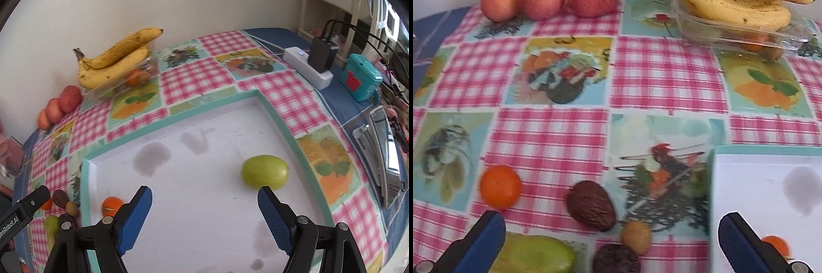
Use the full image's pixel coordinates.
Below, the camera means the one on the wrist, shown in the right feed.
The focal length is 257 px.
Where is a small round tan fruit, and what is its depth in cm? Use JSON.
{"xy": [635, 237], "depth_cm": 17.5}
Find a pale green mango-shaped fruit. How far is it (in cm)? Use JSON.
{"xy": [538, 259], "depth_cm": 16.0}
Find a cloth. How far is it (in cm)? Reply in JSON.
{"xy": [550, 139], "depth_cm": 24.4}
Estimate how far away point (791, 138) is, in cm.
22.0
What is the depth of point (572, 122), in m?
0.250
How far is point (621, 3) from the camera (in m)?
0.359
